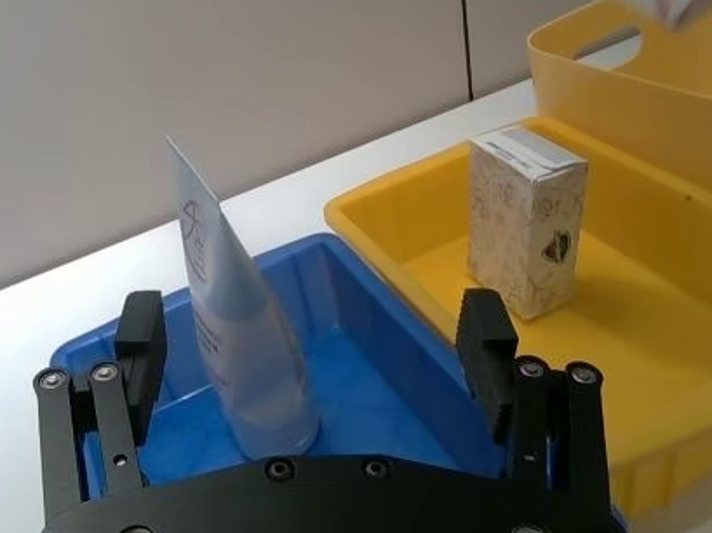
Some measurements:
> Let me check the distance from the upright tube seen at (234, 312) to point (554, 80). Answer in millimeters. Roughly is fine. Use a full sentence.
The estimated distance from point (554, 80) to the upright tube seen at (234, 312) is 265 mm.
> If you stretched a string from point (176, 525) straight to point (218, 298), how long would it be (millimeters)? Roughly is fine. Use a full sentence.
A straight line from point (176, 525) to point (218, 298) would be 156 mm long.
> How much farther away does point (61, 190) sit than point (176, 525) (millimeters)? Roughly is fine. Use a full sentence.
From the viewpoint, point (61, 190) is farther than point (176, 525) by approximately 375 mm.
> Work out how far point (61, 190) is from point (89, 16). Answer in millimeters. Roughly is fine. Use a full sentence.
The direct distance between point (61, 190) and point (89, 16) works out to 130 mm.
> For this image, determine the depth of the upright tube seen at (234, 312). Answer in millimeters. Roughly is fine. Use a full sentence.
The depth at the upright tube seen at (234, 312) is 267 mm.
